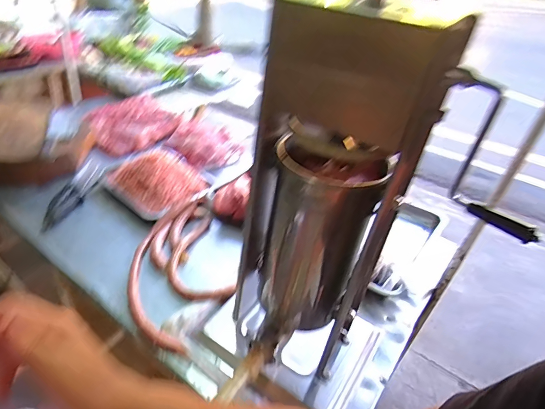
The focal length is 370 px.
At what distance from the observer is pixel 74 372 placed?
0.25m

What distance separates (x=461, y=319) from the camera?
1753mm

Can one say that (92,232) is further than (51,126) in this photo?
No

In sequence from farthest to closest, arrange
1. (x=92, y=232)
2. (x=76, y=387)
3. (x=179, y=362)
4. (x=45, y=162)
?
(x=45, y=162) → (x=92, y=232) → (x=179, y=362) → (x=76, y=387)

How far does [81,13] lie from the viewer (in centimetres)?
185.0

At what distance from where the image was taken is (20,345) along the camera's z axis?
0.765 ft

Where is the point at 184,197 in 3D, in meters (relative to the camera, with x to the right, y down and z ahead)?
(-0.251, -0.020, 1.032)

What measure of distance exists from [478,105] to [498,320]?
164.7 cm

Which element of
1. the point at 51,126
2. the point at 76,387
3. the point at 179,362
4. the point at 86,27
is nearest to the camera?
the point at 76,387

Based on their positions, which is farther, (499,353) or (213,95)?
(213,95)

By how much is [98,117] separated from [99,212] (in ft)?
1.70

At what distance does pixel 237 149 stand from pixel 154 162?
301mm

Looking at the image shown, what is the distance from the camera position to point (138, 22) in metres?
2.08

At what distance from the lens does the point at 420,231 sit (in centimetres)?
107.1

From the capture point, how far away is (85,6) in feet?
6.07

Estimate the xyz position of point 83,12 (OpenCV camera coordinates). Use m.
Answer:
(-0.980, -0.993, 1.854)

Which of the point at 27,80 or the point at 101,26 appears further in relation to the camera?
the point at 101,26

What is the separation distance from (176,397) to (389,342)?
0.58 metres

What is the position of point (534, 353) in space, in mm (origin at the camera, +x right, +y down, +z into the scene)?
(1060, 605, 1608)

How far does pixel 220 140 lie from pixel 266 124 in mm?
787

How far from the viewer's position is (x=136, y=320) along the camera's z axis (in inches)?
28.70

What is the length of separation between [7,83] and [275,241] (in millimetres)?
1399

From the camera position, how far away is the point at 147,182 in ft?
3.30
